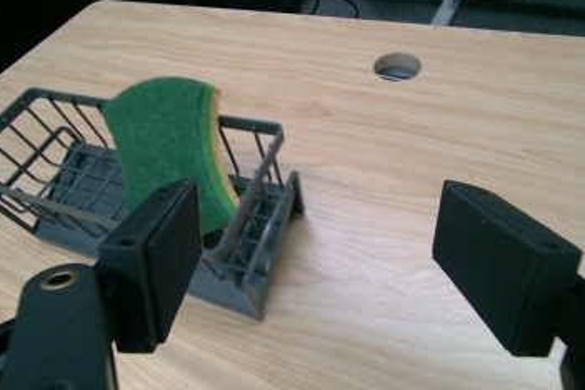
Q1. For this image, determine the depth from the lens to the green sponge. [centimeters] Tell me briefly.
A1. About 21.7 centimetres.

